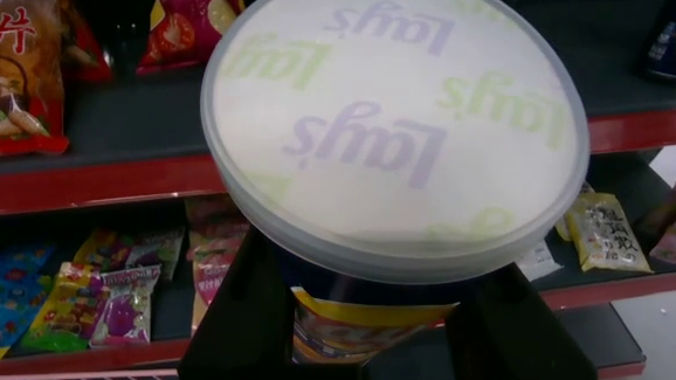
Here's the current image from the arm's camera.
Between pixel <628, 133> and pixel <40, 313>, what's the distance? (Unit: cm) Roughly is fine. I'd say 94 centimeters.
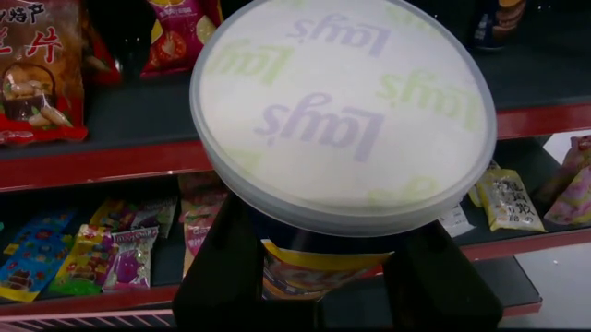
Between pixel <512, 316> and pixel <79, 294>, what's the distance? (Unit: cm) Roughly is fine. I'd say 130 centimeters.
